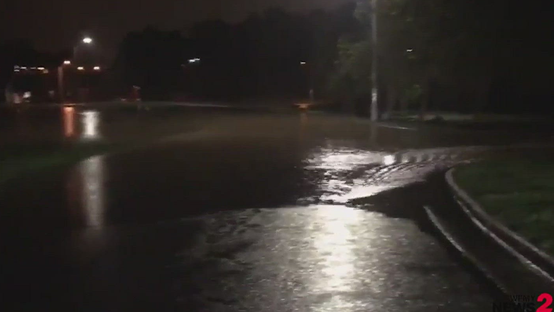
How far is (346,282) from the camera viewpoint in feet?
27.7

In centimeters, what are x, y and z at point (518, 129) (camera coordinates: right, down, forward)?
(1018, -112, 3373)

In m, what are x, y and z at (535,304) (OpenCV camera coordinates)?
(2.44, 1.40, 7.54)

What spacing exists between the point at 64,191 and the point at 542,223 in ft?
30.6

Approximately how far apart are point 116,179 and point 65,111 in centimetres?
4449

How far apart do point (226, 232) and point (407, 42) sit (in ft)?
92.4

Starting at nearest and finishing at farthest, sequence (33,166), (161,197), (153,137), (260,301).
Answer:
1. (260,301)
2. (161,197)
3. (33,166)
4. (153,137)

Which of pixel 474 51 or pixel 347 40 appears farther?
pixel 347 40

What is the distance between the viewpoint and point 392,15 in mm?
37693

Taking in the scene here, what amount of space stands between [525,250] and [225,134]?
22990mm

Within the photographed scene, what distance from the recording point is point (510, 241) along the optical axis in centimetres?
1040

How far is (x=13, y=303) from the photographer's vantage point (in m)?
7.84

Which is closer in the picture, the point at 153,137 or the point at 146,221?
the point at 146,221

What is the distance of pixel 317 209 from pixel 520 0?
25.2 meters

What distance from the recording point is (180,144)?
27.3 metres

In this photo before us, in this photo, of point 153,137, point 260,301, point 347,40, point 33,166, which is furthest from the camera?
point 347,40

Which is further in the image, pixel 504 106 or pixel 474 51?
pixel 504 106

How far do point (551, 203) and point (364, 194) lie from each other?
11.8 feet

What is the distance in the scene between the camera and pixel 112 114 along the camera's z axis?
175ft

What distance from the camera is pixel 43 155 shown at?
929 inches

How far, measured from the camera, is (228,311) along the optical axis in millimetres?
7404

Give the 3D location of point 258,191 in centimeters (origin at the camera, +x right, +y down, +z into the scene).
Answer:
(-36, 69, 1554)

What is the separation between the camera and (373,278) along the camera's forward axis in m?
8.63
